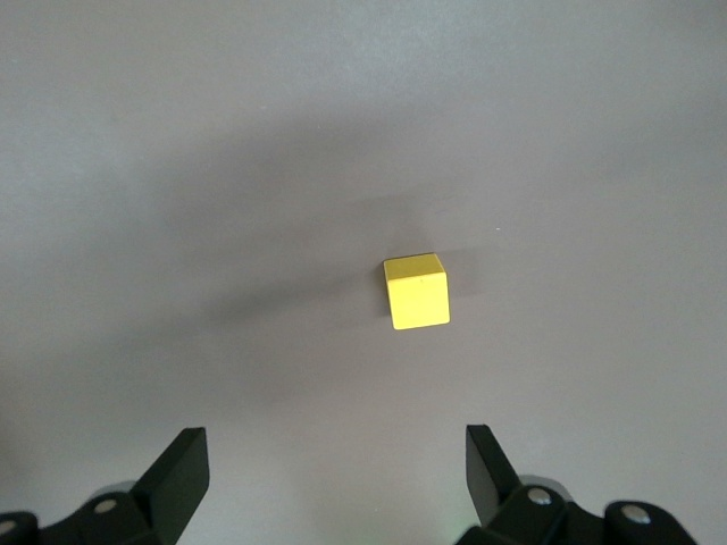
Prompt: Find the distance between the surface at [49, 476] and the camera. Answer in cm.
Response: Maybe 50.2 centimeters.

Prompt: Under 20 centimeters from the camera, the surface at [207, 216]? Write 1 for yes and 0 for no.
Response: 0

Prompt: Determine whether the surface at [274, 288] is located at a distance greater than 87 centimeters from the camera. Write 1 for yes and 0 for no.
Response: 0

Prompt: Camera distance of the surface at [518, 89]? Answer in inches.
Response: The surface at [518, 89] sits about 14.0 inches away.

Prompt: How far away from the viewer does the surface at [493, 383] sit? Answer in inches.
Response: 18.5 inches from the camera.

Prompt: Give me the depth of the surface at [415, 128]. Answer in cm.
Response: I'd estimate 36.7 centimeters.

